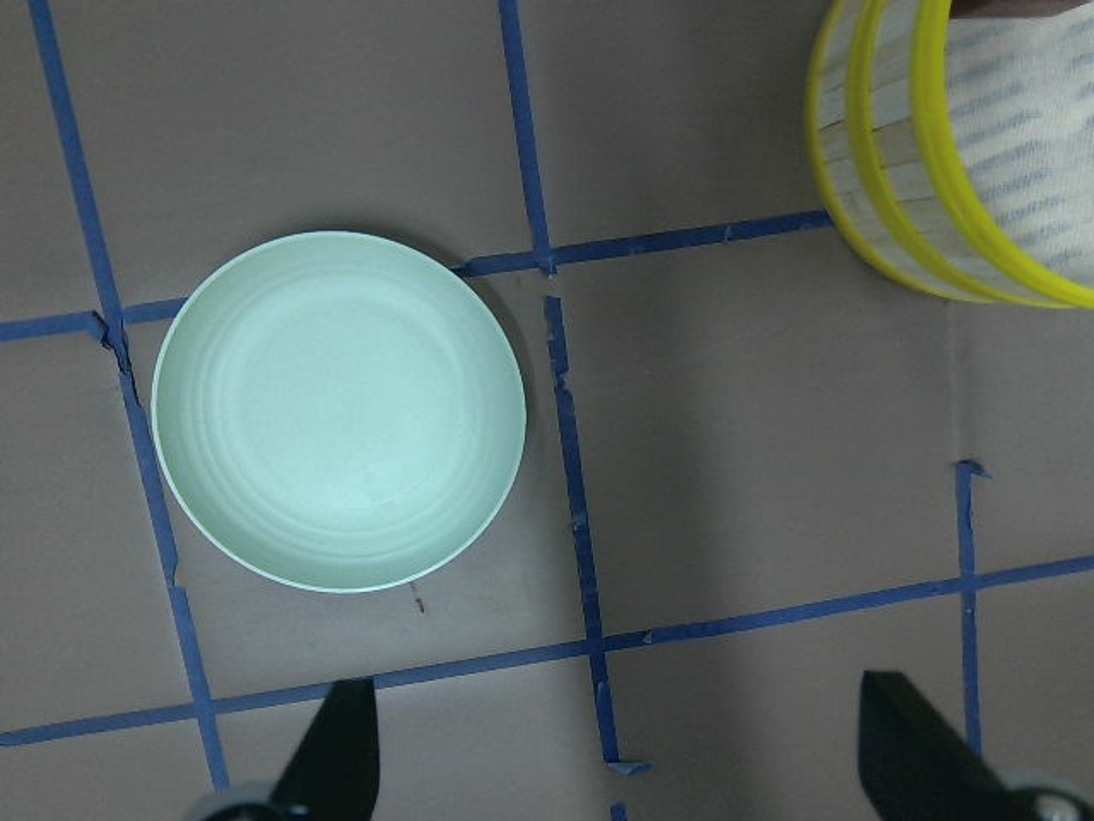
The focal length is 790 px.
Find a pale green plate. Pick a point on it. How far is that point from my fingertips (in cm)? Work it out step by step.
Where the fingertips would meet: at (613, 698), depth ≈ 16.0 cm
Pale green plate: at (339, 413), depth ≈ 45.6 cm
Forward = object depth - fingertip depth = 45.6 - 16.0 = 29.6 cm
Right of the fingertips ≈ -13.4 cm
Down from the fingertips ≈ -5.8 cm
Straight-line distance = √(forward² + right² + down²) = √(29.6² + (-13.4)² + (-5.8)²) = 33.0 cm
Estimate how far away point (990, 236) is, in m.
0.347
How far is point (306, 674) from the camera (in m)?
0.488
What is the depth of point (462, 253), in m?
0.449
